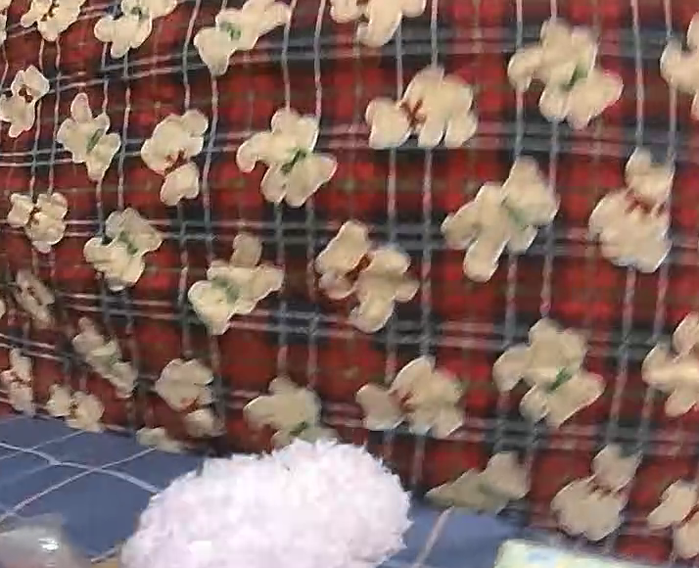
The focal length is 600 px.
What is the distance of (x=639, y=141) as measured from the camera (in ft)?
1.228

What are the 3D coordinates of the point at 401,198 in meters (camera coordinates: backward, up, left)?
(-0.419, 0.061, -0.037)

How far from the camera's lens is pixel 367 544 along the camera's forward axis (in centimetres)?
10.8

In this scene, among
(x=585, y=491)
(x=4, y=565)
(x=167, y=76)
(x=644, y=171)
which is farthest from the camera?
(x=167, y=76)

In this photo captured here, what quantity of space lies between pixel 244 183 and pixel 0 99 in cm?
30.5

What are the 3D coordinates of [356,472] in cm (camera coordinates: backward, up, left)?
(-11.8, -3.8, -0.2)

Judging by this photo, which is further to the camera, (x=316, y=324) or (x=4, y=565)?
(x=316, y=324)

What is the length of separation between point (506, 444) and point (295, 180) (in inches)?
9.62

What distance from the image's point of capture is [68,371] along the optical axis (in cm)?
55.6

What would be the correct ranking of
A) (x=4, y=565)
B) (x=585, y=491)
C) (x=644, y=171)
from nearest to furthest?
(x=4, y=565) → (x=644, y=171) → (x=585, y=491)

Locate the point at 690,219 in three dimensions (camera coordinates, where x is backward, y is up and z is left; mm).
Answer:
(-372, 58, -239)

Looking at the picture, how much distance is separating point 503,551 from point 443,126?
0.899 ft

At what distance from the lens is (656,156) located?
14.68 inches

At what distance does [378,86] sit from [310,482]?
1.180ft

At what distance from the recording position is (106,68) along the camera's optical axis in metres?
0.481

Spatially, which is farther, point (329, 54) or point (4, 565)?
point (329, 54)

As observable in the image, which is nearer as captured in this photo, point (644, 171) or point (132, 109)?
point (644, 171)

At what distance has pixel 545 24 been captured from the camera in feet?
1.258

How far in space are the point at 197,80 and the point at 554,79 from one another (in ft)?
0.880

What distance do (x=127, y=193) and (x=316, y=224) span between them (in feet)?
0.556

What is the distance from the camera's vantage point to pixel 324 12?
429 millimetres

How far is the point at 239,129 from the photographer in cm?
45.1

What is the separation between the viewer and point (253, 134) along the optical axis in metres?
0.447
